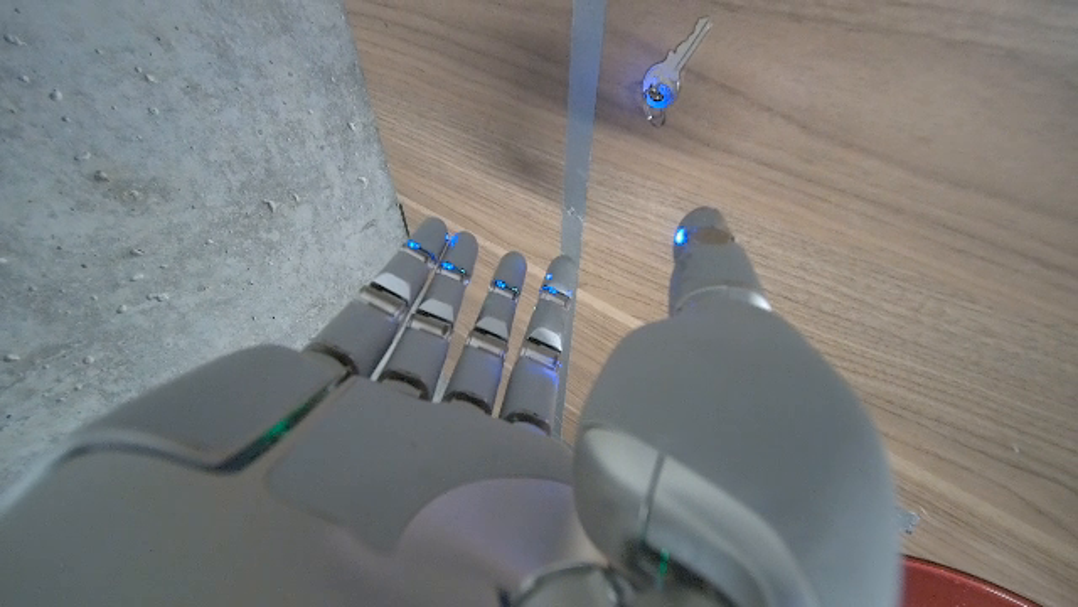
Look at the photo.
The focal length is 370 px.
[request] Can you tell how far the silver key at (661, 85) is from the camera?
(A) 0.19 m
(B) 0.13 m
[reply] A
